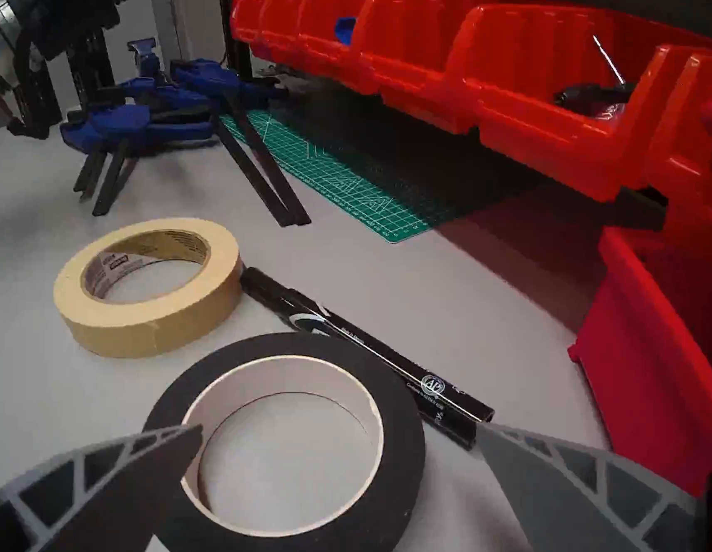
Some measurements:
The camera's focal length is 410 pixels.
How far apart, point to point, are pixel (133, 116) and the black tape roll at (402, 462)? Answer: 496 mm
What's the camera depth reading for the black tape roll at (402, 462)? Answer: 139 mm
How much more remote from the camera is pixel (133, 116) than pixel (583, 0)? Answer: 149 mm
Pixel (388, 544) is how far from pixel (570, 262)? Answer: 239 mm
